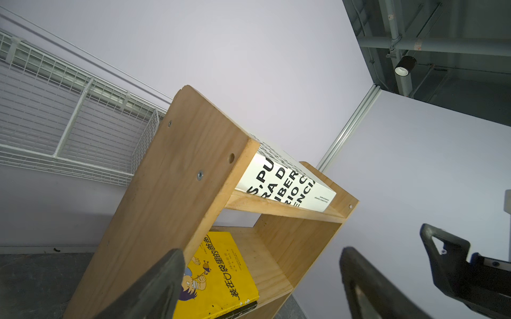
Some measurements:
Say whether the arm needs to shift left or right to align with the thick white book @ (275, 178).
right
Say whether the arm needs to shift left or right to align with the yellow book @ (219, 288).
left
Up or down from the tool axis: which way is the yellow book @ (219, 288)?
down
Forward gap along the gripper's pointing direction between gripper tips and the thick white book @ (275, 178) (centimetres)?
~10.3 cm
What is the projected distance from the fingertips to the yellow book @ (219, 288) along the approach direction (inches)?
~4.6 in
